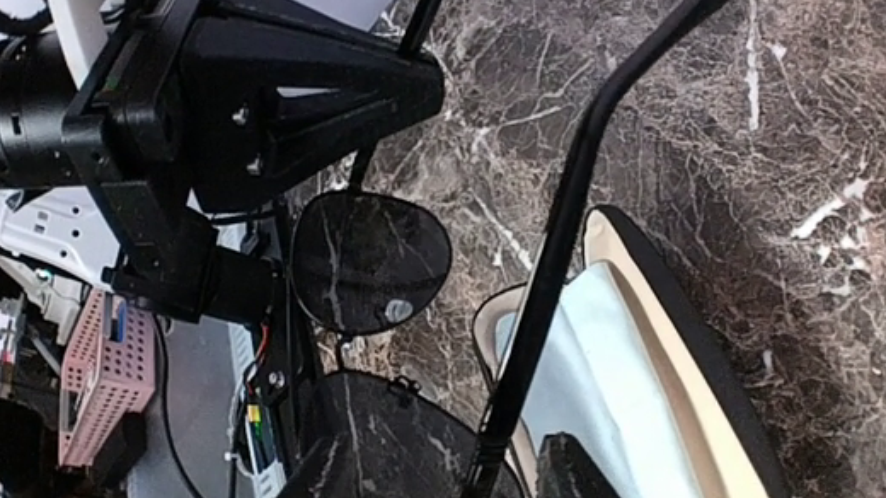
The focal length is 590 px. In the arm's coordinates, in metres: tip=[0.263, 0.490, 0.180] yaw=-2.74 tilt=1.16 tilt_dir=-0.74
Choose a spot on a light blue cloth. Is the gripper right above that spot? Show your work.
Light blue cloth: at (598, 393)
Where the gripper would land: (735, 448)
Error right in the image ≈ -0.057 m
Error up in the image ≈ 0.034 m
Image right, in the arm's axes = (cos(yaw), sin(yaw)) = (cos(-2.74), sin(-2.74)) = (-0.920, -0.391)
Image up, in the arm's axes = (-sin(yaw), cos(yaw)) = (0.391, -0.920)
Move = error right × image right + error up × image up = -0.057 × (-0.920, -0.391) + 0.034 × (0.391, -0.920) = (0.066, -0.009) m
New position = tip + move = (0.263, 0.490) + (0.066, -0.009) = (0.329, 0.481) m
Distance to move = √(0.066² + (-0.009)²) = 0.067 m
Lined up (within 0.02 m)? 0.067 ≥ 0.02, so no
